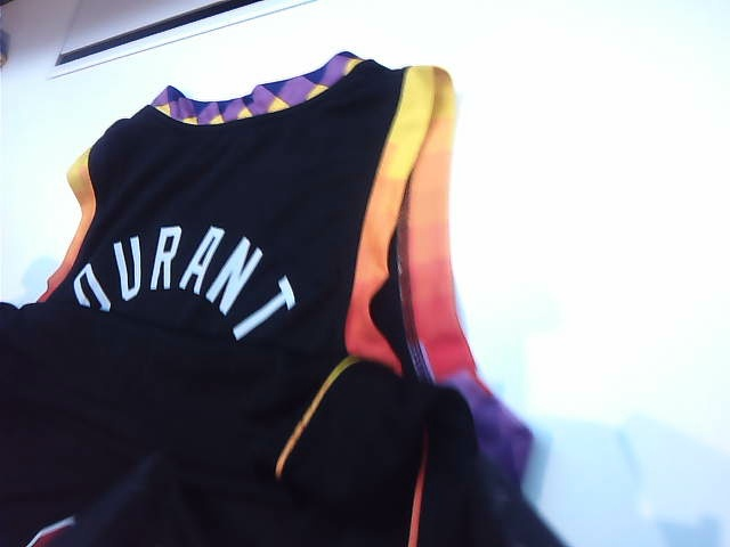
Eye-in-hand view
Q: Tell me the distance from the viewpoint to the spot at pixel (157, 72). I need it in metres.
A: 0.43 m
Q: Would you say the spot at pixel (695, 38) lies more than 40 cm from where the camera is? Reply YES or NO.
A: NO
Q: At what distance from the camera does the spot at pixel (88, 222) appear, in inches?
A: 16 in
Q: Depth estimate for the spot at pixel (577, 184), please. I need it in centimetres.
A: 23 cm
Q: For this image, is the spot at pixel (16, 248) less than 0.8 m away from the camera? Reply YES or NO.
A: YES
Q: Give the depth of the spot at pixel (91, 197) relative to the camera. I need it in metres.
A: 0.41 m
